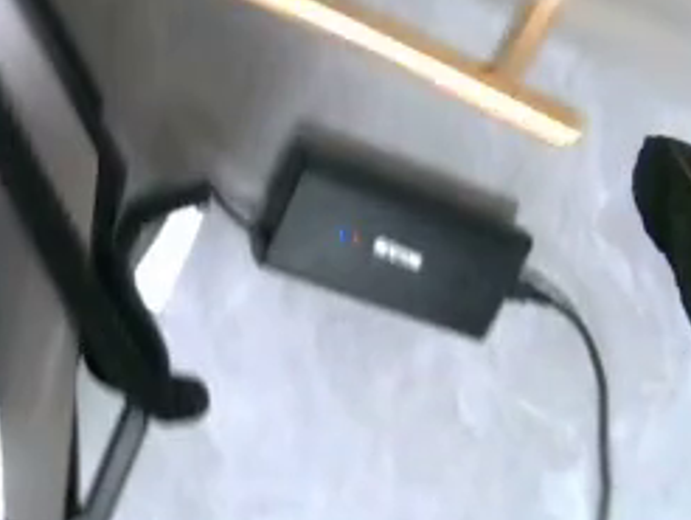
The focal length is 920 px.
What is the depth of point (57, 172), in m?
0.49
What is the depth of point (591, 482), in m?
0.93
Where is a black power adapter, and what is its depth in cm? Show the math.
Position in the image: (397, 231)
Opposite edges: (369, 302), (414, 174)
Apparent size = sqrt((414 - 369)^2 + (302 - 174)^2) = 136 px
Actual size ≈ 11.8 cm
Depth = focal length * actual size / apparent size = 920 * 11.8 / 136 = 79.8 cm
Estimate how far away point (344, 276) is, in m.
0.79
